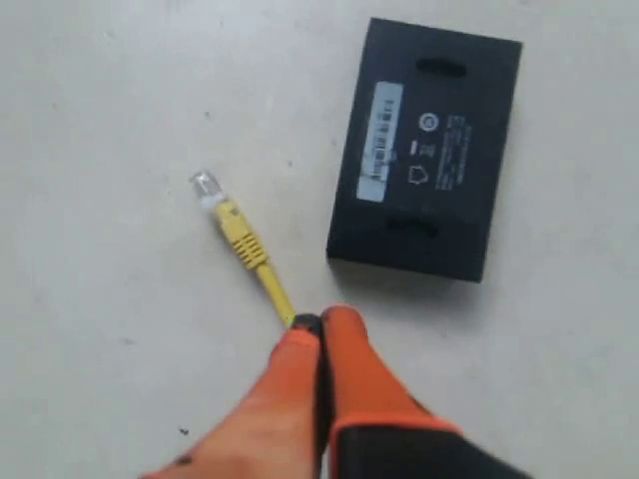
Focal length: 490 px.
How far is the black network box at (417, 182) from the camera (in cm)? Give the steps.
Physical span ≈ 8.2 cm
Edge pixels: (403, 268), (444, 31)
Apparent span = √((444 - 403)² + (268 - 31)²) = 241 px
Distance from the camera = focal length × physical span / apparent span = 490 × 8.2 / 241 = 16.7 cm
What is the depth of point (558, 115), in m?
0.189
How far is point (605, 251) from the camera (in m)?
0.187
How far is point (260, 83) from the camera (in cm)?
19.2
